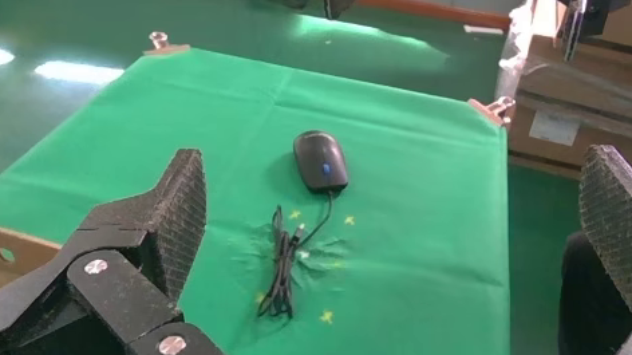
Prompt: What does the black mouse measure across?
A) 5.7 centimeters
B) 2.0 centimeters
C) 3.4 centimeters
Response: A

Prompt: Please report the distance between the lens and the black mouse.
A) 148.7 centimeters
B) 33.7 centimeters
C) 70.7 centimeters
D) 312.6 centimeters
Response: C

